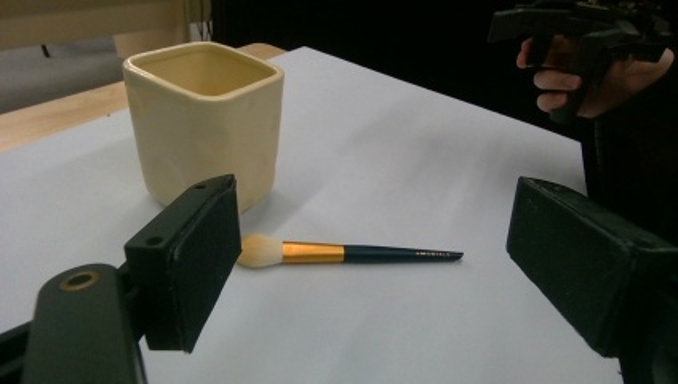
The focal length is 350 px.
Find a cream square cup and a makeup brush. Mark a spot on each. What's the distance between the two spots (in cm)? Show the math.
Cream square cup: at (213, 79), depth ~ 28.1 cm
Makeup brush: at (267, 252), depth ~ 24.6 cm
Difference in the image plane ~ 14.4 cm
Depth difference = 28.1 - 24.6 = 3.5 cm
Total distance = sqrt(difference in the image plane**2 + depth difference**2) = sqrt(14.4**2 + 3.5**2) = 14.8 cm
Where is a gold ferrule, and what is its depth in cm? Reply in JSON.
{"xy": [299, 252], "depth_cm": 25.5}
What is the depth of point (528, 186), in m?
0.08
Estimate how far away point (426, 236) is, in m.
0.31
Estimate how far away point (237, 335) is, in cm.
20.9
